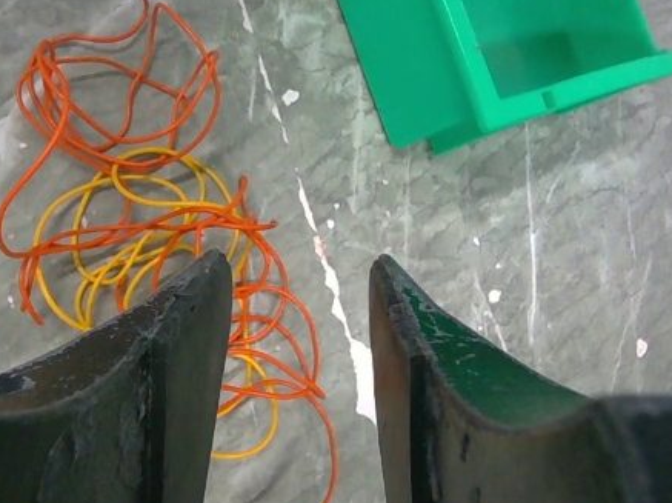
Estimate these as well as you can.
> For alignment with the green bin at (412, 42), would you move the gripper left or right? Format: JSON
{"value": "right"}
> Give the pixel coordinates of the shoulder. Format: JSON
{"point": null}
